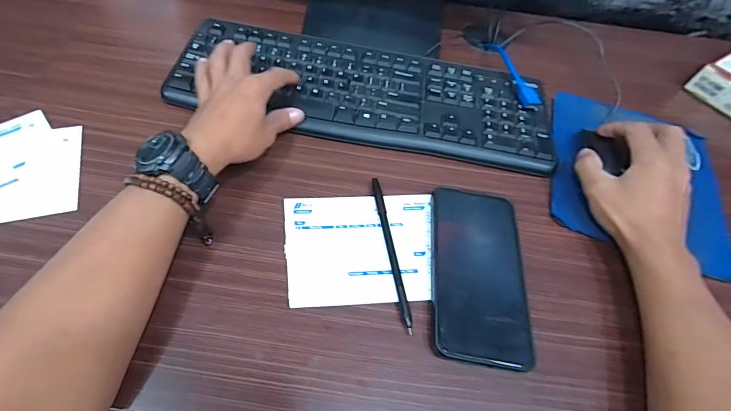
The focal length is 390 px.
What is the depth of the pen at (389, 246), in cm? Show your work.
Opposite edges: (373, 177), (410, 335)
Physical size across the line of sight ≈ 14.8 cm
Size in the image = sqrt((410 - 373)^2 + (335 - 177)^2) = 162 px
Depth = focal length * physical size / size in the image = 390 * 14.8 / 162 = 35.6 cm
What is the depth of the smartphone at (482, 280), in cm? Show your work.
Opposite edges: (477, 192), (481, 365)
Physical size across the line of sight ≈ 15.5 cm
Size in the image = sqrt((481 - 477)^2 + (365 - 192)^2) = 173 px
Depth = focal length * physical size / size in the image = 390 * 15.5 / 173 = 34.9 cm
